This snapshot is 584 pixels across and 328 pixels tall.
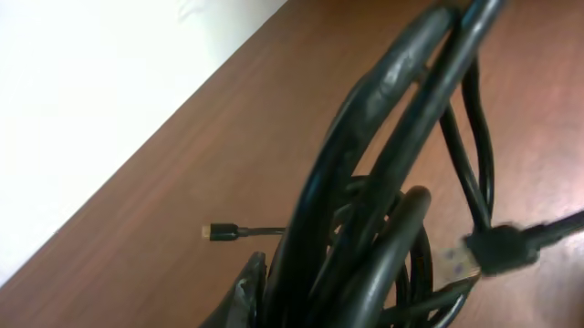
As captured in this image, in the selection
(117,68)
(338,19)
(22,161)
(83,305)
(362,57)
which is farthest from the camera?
(338,19)

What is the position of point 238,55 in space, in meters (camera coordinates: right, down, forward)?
(-0.128, -0.260, 0.701)

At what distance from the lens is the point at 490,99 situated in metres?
0.429

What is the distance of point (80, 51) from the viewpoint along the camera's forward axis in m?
0.460

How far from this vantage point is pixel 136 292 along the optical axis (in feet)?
1.302

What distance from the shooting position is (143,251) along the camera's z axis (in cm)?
43.5

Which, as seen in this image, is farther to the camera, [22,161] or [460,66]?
[22,161]

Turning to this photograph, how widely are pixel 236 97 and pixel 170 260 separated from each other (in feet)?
1.101

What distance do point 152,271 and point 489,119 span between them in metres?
0.513

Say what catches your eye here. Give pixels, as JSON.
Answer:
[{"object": "USB plug", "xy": [475, 255]}, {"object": "cables", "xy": [383, 137]}]

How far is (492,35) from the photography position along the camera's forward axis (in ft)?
1.667

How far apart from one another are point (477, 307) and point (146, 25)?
0.639 m

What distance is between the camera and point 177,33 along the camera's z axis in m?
0.581

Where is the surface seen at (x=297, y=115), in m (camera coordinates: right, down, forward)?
(0.009, -0.087, 0.522)

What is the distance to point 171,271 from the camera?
0.401 m

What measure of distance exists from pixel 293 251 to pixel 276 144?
433 mm

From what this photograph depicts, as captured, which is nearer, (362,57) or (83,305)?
(83,305)

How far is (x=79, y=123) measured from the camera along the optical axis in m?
0.488
